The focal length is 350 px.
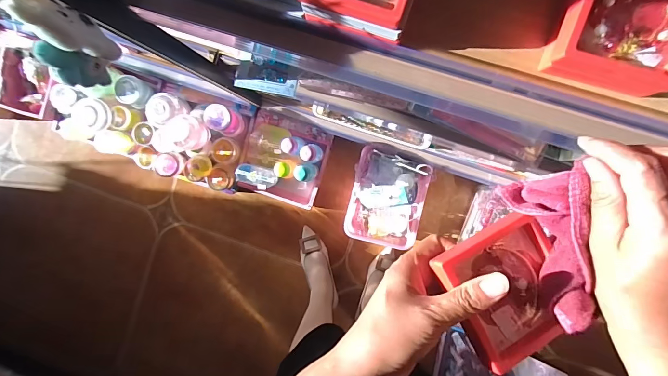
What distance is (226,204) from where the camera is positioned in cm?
111.5

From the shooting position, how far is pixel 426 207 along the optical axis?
108.4 centimetres

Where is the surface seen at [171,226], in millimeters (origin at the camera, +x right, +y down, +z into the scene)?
(-535, 126, 1102)

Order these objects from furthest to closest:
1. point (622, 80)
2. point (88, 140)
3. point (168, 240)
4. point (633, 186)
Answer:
1. point (168, 240)
2. point (88, 140)
3. point (622, 80)
4. point (633, 186)

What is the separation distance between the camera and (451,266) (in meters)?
0.264

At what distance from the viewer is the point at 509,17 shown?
326 mm

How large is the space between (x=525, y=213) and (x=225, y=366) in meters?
1.103

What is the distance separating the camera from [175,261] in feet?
3.629

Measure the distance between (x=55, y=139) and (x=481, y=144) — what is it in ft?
4.203

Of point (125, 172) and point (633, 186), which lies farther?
point (125, 172)

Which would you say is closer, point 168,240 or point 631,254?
point 631,254

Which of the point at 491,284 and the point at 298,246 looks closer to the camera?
the point at 491,284

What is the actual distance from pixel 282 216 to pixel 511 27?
878mm

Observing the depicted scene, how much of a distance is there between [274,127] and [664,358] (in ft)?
3.035

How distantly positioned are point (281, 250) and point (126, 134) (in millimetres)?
583

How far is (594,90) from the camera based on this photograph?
1.051 ft

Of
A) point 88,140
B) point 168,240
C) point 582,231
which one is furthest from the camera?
point 168,240

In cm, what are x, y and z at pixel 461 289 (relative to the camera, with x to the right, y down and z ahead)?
(8.8, 7.1, 25.3)

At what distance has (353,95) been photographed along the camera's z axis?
0.613 meters

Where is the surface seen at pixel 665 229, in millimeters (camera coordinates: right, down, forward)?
(188, 23, 210)

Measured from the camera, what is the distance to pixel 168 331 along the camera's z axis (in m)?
1.110

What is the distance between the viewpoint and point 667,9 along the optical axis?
28.2 cm

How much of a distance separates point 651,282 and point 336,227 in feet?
2.883
